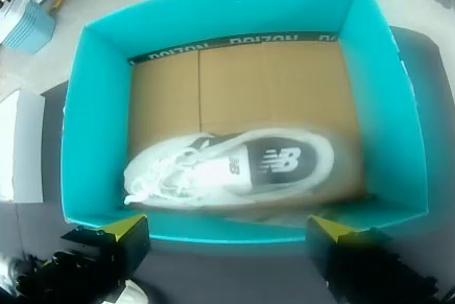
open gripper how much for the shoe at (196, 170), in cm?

8.1 cm

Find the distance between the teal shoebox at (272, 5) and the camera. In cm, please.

25.9 cm

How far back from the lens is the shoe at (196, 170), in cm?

25.1 cm

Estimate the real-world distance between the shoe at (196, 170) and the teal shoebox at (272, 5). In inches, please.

9.4 in

